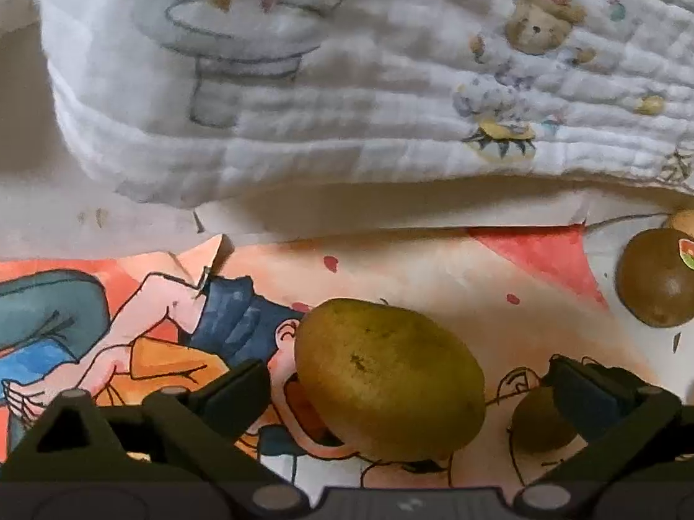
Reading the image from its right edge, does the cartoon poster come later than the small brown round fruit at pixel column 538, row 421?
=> yes
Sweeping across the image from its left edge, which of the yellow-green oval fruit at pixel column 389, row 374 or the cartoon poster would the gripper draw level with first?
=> the cartoon poster
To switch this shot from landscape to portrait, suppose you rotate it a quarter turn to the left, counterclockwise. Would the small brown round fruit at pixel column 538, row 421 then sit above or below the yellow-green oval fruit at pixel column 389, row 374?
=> above
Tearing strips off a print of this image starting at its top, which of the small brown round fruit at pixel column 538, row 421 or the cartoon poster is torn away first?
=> the cartoon poster
